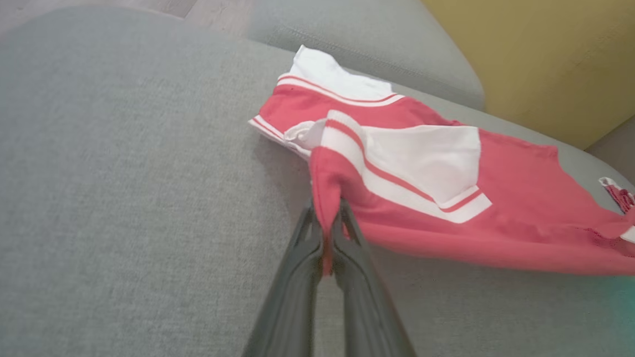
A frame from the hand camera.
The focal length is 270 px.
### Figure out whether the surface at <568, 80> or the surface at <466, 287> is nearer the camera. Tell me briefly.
That would be the surface at <466, 287>.

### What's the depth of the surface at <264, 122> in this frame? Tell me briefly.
Estimated at 222 millimetres.

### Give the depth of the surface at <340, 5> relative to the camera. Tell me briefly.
The surface at <340, 5> sits about 581 millimetres away.

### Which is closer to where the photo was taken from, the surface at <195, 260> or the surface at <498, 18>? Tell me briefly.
The surface at <195, 260>.

